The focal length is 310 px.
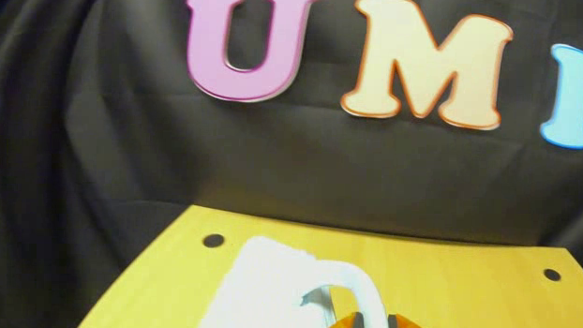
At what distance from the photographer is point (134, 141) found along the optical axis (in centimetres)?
73.7

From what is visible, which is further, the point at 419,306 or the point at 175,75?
the point at 175,75

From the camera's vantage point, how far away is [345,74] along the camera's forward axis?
55.4 centimetres

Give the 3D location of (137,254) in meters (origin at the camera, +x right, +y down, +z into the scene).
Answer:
(-0.511, 0.292, 0.827)

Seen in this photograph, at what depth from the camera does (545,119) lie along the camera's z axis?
469mm

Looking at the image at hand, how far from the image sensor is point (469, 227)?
598mm

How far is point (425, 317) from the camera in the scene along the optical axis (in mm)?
417

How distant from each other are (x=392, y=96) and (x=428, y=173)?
205 millimetres

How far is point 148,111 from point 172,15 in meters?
0.270

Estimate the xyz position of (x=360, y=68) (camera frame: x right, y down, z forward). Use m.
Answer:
(0.121, -0.210, 0.541)

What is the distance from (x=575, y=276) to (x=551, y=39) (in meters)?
0.669

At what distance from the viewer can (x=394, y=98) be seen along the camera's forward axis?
0.542 m

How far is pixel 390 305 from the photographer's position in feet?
1.493

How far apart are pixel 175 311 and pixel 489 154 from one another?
0.712 m

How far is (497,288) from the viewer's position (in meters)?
0.460

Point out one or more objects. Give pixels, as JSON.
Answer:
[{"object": "lid handle", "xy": [344, 294]}]
